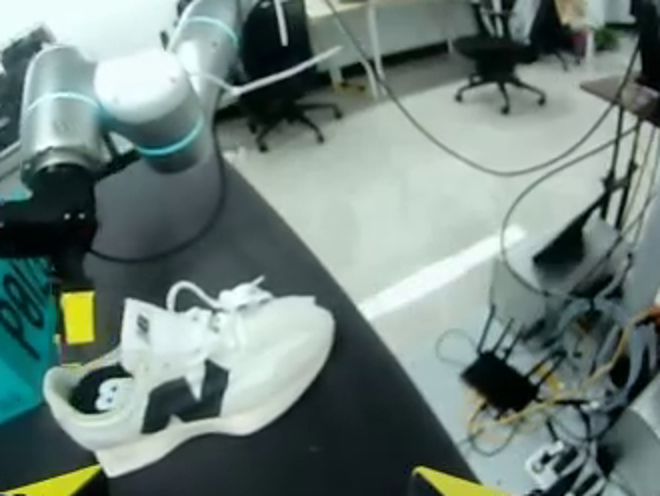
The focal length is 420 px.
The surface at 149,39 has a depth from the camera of 9 feet.
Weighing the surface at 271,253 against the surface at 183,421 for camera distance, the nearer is the surface at 183,421.
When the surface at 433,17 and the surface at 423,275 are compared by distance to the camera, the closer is the surface at 423,275.
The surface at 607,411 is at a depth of 3 feet.
